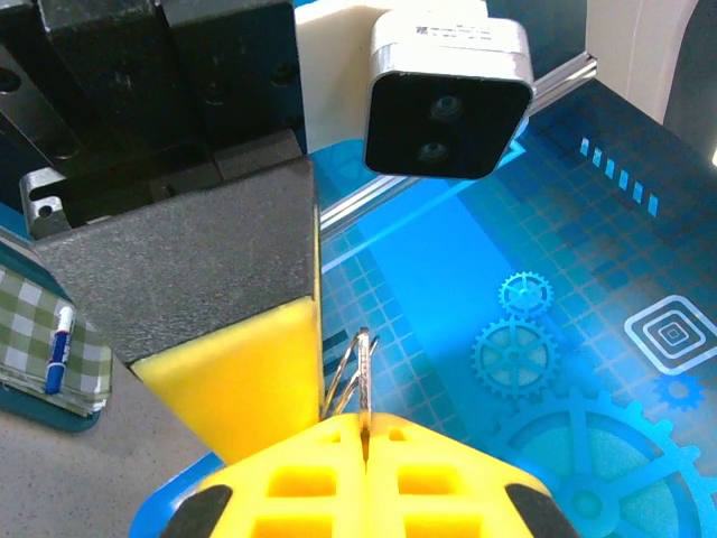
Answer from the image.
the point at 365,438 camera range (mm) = 78
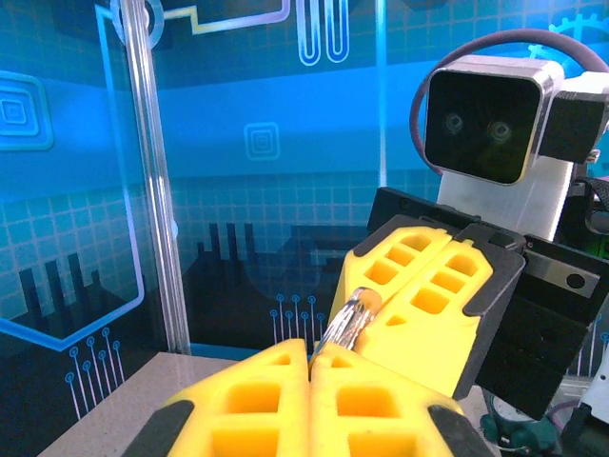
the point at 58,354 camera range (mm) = 622
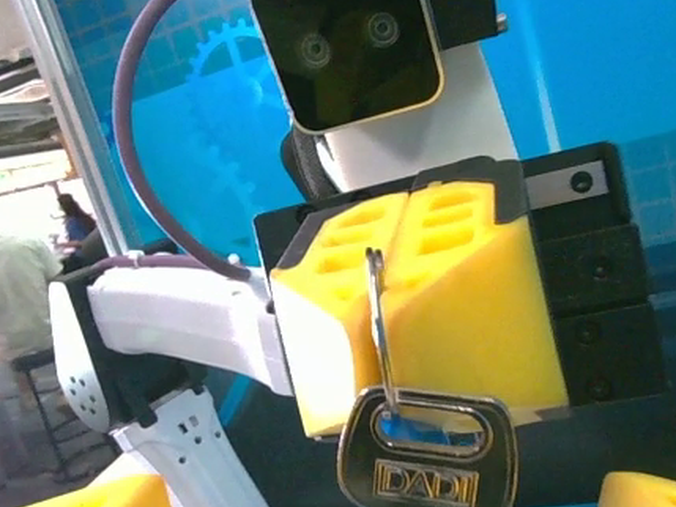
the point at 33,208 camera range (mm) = 4042
